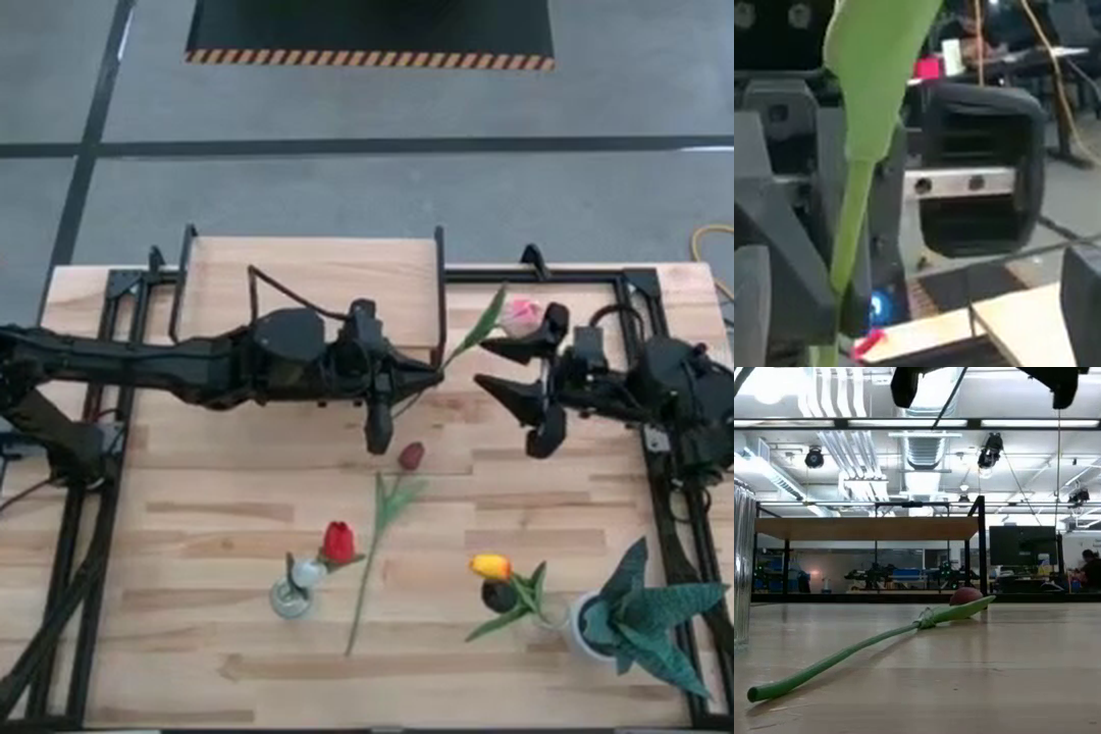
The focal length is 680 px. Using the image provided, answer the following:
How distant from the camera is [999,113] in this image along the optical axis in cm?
23.8

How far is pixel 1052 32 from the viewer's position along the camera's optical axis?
4521 mm

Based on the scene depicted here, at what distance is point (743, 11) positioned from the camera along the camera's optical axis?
0.680ft

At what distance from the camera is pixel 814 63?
0.226m

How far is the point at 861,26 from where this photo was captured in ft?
0.348

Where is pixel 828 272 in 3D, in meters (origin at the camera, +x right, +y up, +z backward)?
(-0.020, -0.019, -0.150)

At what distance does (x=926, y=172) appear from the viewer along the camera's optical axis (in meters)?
0.231

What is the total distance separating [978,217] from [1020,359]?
0.253 m

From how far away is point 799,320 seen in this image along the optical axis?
0.148 m

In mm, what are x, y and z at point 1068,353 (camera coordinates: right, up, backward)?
(101, -115, -471)

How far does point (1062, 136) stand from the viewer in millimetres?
4575

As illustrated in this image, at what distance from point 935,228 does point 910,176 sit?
2.9cm

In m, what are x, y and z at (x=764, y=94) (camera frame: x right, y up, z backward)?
(-0.048, 0.027, -0.206)

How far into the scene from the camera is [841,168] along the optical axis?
0.188m
